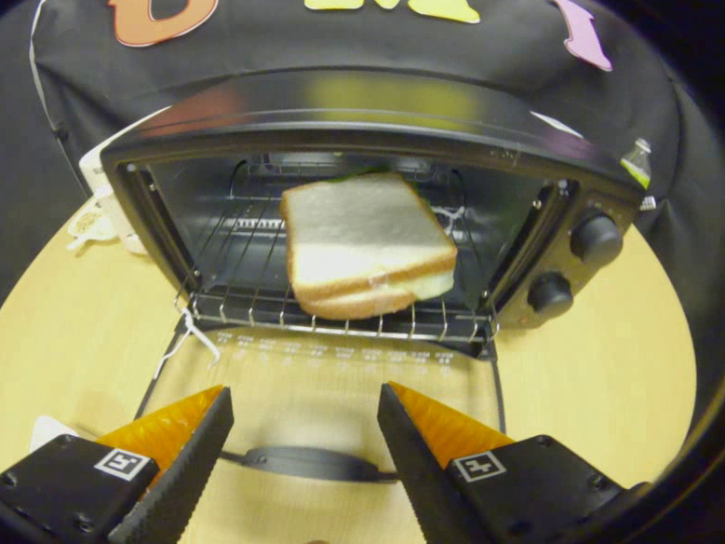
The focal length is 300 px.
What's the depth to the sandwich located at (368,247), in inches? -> The sandwich located at (368,247) sits about 7.4 inches away.
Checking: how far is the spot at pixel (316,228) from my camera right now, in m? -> Around 0.200 metres.
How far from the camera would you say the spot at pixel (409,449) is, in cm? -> It's roughly 9.7 centimetres from the lens.
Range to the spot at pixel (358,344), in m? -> I'd estimate 0.252 metres.
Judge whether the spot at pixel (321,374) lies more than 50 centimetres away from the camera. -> no
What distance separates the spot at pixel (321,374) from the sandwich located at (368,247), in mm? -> Looks like 123 millimetres.
